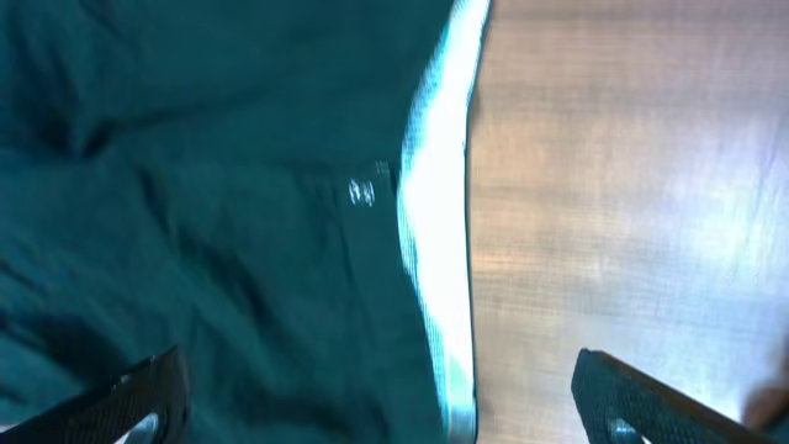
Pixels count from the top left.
Should the end effector go left or right so it's aligned with the dark fabric at x=201, y=112? Left.
Along the tool's pointing axis, how far past the tip is the dark fabric at x=201, y=112? Approx. 0.215 m.
